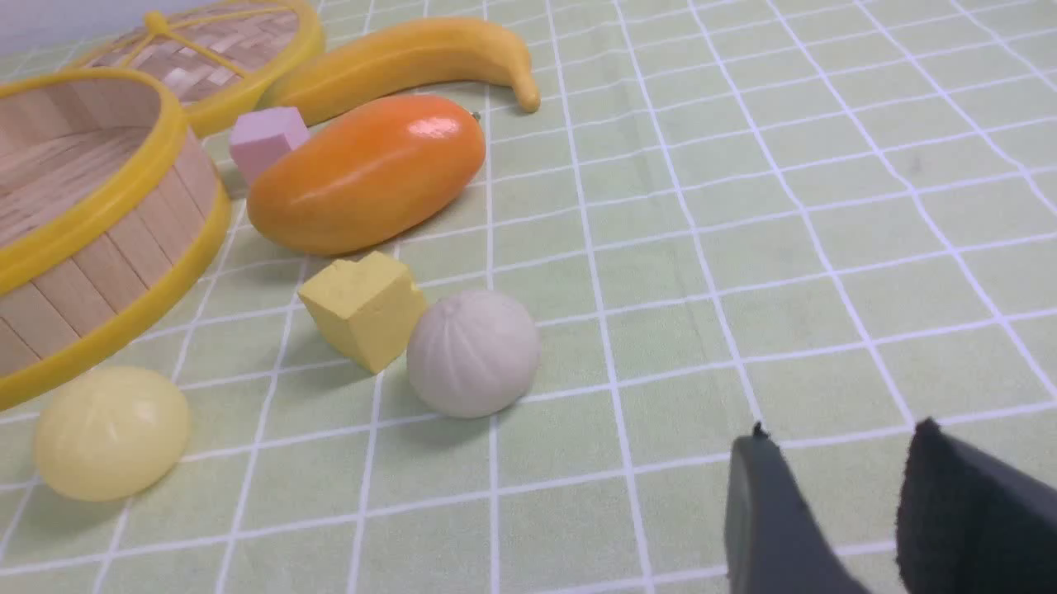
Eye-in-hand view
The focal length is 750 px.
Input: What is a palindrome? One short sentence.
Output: A palindrome is a word or phrase that reads the same forwards and backwards.
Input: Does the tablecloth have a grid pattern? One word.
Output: Yes
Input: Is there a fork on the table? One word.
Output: No
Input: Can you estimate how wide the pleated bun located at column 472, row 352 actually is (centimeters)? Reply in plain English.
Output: I'd put it at 5.0 centimetres.
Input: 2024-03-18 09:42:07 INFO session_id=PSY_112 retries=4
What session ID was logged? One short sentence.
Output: The logged session ID is PSY_112.
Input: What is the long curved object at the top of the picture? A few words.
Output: A yellow banana
